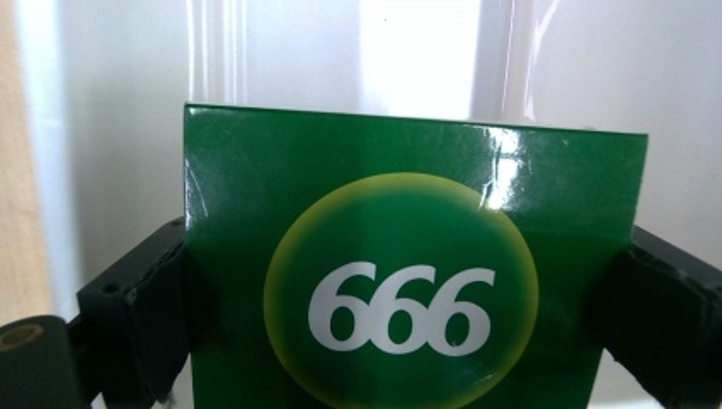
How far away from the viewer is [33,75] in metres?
0.166

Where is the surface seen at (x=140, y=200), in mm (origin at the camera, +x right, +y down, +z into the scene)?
(-109, -2, 182)

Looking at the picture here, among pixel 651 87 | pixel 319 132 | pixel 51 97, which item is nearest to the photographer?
pixel 319 132

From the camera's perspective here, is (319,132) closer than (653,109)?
Yes

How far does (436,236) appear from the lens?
0.238ft

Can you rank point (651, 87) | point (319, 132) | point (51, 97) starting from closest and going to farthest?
point (319, 132) < point (51, 97) < point (651, 87)

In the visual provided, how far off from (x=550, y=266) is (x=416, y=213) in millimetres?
30

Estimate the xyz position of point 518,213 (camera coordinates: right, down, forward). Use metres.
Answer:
(0.031, 0.002, 0.073)

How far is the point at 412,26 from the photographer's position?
0.187 meters

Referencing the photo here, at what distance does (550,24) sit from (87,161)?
9.62 inches

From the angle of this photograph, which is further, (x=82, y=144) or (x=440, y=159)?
(x=82, y=144)

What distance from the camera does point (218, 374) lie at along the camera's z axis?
77 millimetres

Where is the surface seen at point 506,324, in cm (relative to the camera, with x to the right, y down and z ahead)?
(3.0, 2.5, 7.6)

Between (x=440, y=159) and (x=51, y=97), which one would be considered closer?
(x=440, y=159)

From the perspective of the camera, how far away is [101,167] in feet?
0.581

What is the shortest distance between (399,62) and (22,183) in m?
0.191

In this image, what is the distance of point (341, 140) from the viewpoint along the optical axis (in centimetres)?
7.0

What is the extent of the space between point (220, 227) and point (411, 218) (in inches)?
1.46

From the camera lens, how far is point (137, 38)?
17.0cm

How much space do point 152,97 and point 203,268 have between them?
0.137 metres

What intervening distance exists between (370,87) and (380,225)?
0.436 feet

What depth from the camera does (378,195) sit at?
71 mm

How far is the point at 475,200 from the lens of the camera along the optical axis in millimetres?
72
